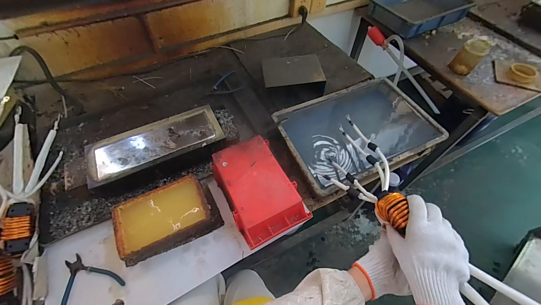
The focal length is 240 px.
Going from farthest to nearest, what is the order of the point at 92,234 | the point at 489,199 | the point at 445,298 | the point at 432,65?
the point at 489,199, the point at 432,65, the point at 92,234, the point at 445,298

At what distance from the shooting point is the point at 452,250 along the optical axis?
0.331 metres

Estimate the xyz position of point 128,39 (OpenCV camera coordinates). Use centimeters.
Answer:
(-52.8, -42.0, 89.6)

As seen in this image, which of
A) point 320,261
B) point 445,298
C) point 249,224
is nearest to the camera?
point 445,298

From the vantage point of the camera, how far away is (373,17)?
3.986ft

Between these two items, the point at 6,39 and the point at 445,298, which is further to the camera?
the point at 6,39

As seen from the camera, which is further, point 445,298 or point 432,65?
point 432,65

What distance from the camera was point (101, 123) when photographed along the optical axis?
0.787 meters

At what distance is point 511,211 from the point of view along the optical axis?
1.408 metres

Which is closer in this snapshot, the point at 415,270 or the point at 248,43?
the point at 415,270

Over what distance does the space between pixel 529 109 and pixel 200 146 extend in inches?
96.17

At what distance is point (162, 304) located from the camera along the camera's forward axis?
20.51 inches

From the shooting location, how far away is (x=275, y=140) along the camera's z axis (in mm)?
753

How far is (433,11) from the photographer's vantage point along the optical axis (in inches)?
49.89

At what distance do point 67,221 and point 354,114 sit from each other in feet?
2.985

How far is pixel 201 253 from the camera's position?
56.5cm

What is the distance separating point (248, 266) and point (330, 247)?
0.498 m

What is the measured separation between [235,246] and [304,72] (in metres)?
0.588

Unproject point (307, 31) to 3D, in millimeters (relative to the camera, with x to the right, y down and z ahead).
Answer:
(175, -569, 1136)

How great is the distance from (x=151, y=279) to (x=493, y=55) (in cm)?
153.0

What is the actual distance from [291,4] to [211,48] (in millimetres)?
416

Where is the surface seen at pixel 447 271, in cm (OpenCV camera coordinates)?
(23.8, 15.9, 32.5)

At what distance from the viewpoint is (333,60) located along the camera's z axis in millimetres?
1005
